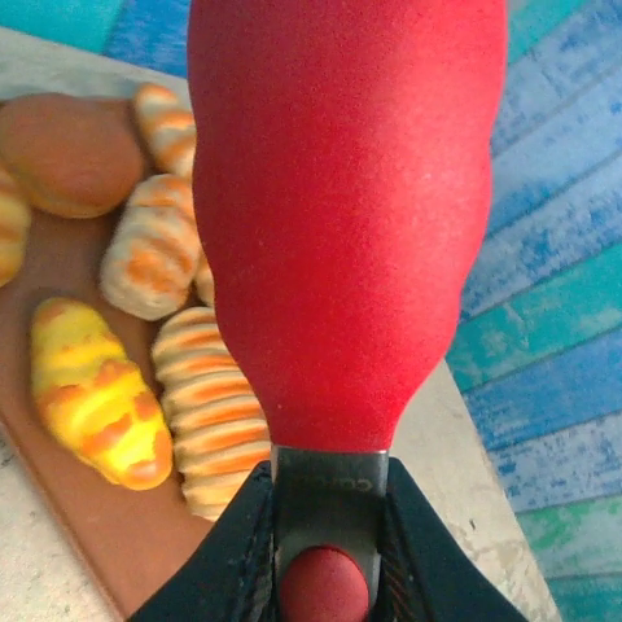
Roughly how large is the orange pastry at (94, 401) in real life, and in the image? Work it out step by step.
True size ~ 12.4 cm
Edges: (40, 305), (144, 489)
Apparent size = sqrt((144 - 40)**2 + (489 - 305)**2) = 211 px
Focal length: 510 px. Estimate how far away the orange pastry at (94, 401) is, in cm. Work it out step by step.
Distance from the camera = focal length * true size / apparent size = 510 * 12.4 / 211 = 30.0 cm
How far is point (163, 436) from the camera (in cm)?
30.2
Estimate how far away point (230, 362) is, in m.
0.34
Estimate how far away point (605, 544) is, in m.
0.56
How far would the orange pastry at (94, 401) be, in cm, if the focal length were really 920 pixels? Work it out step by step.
Distance from the camera = focal length * true size / apparent size = 920 * 12.4 / 211 = 54.1 cm
